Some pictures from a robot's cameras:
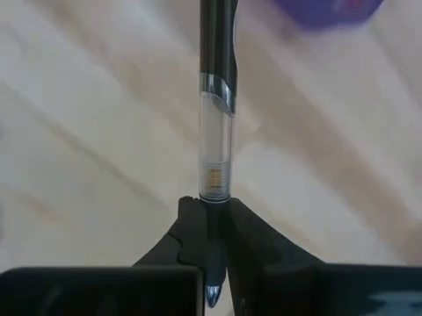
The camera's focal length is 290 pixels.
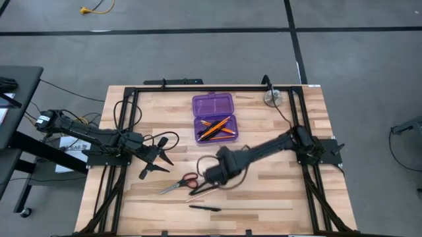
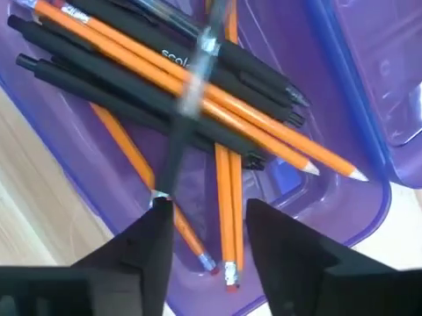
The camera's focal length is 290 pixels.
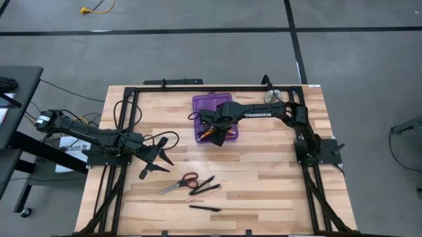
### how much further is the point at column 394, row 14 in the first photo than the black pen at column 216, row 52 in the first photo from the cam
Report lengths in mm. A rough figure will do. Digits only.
148

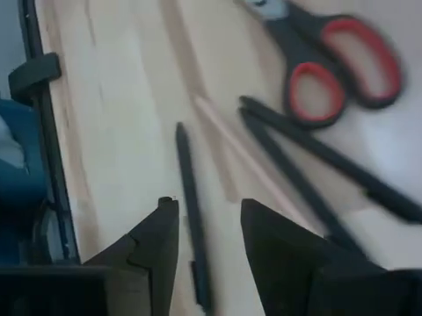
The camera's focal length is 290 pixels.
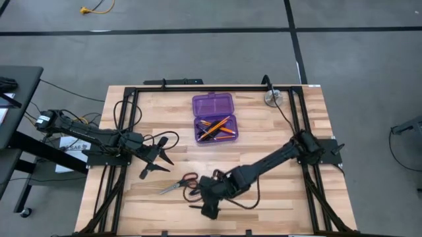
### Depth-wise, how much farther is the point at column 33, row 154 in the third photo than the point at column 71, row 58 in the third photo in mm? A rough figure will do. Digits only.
21

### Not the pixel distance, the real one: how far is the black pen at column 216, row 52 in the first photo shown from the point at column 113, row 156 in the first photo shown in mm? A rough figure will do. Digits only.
113

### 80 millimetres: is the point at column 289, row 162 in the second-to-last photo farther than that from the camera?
yes

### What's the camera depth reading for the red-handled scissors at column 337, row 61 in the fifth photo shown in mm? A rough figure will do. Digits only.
198

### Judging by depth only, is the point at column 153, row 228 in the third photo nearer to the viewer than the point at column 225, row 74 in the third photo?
yes

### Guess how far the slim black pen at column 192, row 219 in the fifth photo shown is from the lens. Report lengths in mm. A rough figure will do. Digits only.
209

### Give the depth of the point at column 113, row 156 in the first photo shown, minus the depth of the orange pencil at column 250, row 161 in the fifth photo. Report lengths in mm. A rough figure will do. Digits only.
-33

